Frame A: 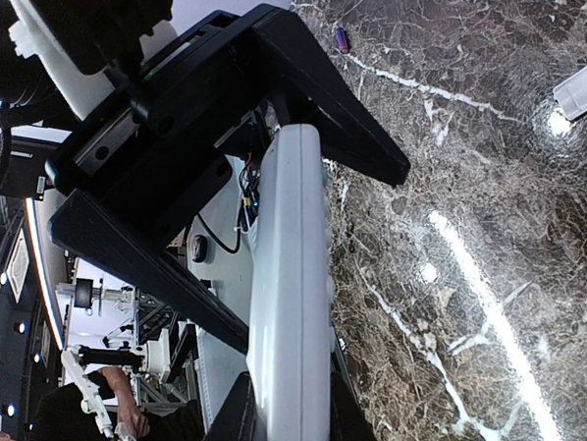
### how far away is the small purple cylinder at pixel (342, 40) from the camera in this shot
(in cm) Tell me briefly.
It's about 36 centimeters away.

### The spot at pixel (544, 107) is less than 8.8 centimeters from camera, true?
no

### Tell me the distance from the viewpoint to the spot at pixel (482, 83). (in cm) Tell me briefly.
20 centimeters from the camera.

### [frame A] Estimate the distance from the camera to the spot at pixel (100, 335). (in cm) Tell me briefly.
That's 302 centimeters.

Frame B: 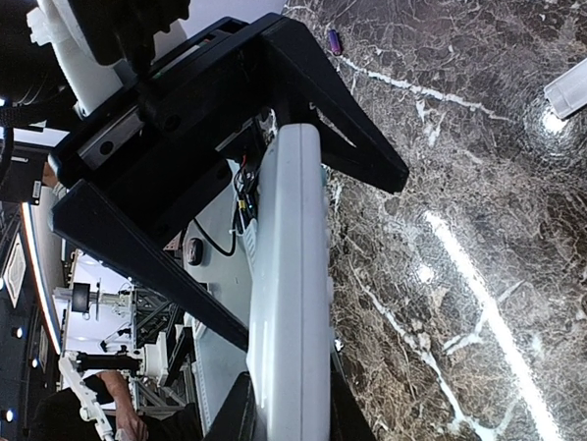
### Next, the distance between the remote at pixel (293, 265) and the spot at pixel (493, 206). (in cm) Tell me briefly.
Around 16 centimeters.

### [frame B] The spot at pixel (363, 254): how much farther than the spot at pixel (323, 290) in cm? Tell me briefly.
The spot at pixel (363, 254) is 21 centimeters farther back.

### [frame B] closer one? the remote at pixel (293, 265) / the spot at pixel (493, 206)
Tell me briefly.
Should be the remote at pixel (293, 265).

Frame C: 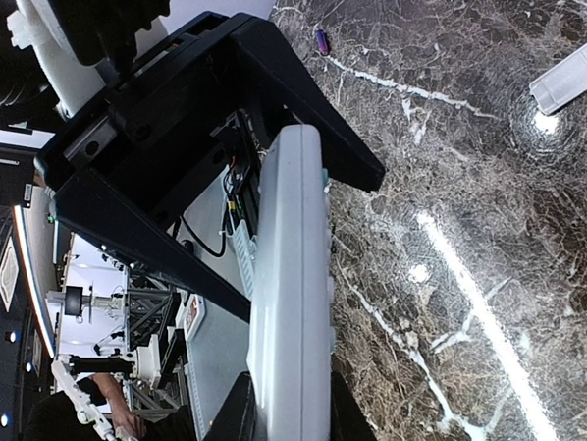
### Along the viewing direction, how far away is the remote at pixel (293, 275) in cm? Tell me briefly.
That's 8 centimeters.

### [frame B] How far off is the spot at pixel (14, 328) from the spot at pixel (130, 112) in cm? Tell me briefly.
Around 543 centimeters, point to point.

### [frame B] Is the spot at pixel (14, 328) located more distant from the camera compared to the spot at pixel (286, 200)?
yes

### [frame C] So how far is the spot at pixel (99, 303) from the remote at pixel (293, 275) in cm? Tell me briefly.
Best guess: 353 centimeters.

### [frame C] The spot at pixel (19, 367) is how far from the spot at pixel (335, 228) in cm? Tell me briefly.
approx 546 centimeters

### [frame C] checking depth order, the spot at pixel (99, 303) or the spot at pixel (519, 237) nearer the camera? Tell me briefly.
Closer: the spot at pixel (519, 237)

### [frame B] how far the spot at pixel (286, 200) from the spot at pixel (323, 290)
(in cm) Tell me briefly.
Straight line: 3 centimeters.

